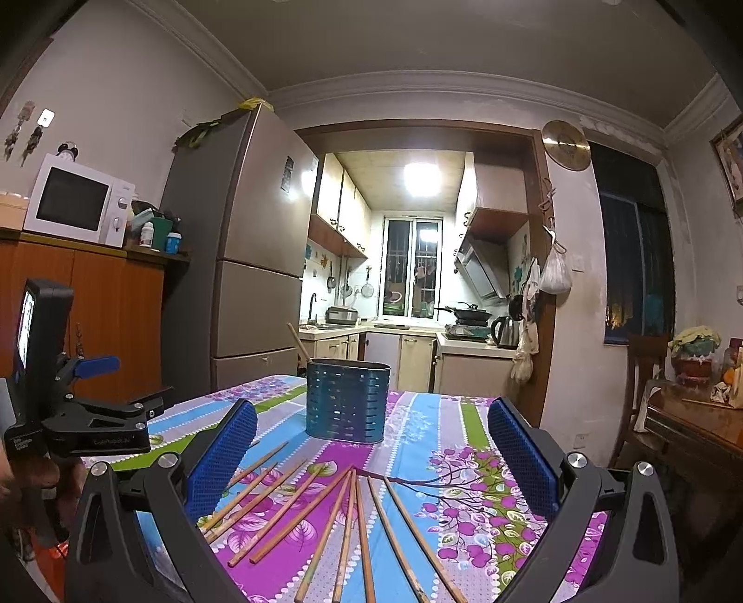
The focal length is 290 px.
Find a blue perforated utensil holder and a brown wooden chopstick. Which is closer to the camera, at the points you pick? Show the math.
Blue perforated utensil holder: pixel (347, 392), depth ~ 47.3 cm
Brown wooden chopstick: pixel (329, 526), depth ~ 24.1 cm
Comparison: 24.1 < 47.3
Closer to the camera: brown wooden chopstick
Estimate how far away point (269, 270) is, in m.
1.135
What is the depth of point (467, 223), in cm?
198.7
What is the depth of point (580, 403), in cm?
119.8
